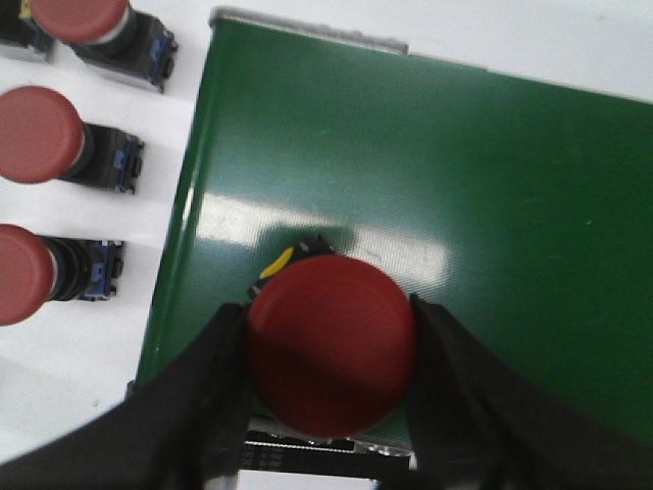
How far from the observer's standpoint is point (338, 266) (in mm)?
115

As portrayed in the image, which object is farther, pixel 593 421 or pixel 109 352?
pixel 109 352

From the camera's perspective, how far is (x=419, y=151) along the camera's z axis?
0.196 meters

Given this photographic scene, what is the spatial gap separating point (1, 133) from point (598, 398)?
0.803 feet

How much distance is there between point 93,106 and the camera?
262 mm

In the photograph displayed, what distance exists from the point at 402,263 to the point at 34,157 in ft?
0.470

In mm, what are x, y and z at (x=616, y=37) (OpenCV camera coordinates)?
(155, -99, 271)

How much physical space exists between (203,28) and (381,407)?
0.226 m

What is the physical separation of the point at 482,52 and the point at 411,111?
98 mm

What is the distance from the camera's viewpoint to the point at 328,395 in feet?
0.355

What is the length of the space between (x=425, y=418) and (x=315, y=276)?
3.8 cm

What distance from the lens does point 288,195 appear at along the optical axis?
195 millimetres

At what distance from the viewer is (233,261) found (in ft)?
0.632

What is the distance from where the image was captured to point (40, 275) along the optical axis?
0.607 feet

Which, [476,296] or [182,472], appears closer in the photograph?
[182,472]

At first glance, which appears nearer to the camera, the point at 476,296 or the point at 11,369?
the point at 476,296

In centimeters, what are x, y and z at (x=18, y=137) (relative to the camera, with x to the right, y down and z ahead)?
(-11.4, -3.1, 18.7)

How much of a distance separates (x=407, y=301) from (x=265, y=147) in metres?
0.101

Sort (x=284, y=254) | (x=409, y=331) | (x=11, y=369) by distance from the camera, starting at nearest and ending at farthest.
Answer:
1. (x=409, y=331)
2. (x=284, y=254)
3. (x=11, y=369)

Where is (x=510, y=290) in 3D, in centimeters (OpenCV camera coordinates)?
(7.0, 2.6, 19.3)

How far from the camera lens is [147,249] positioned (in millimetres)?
260

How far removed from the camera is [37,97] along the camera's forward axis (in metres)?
0.188

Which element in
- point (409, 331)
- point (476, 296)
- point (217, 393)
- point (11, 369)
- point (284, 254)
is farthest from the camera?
point (11, 369)
